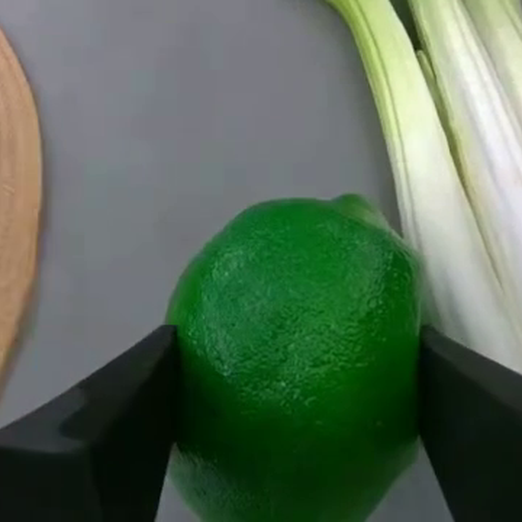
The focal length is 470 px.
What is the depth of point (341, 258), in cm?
9.6
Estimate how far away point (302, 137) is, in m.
0.182
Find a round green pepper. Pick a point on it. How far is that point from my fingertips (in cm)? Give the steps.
Where the fingertips would meet: pixel (294, 347), depth ≈ 11.0 cm
Round green pepper: pixel (297, 348), depth ≈ 9.0 cm
Ahead = object depth − fingertip depth = 9.0 − 11.0 = -2.0 cm
Right of the fingertips ≈ -0.1 cm
Down from the fingertips ≈ -0.3 cm
Straight-line distance = √(ahead² + right² + down²) = √((-2.0)² + (-0.1)² + (-0.3)²) = 2.0 cm
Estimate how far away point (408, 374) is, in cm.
9.5
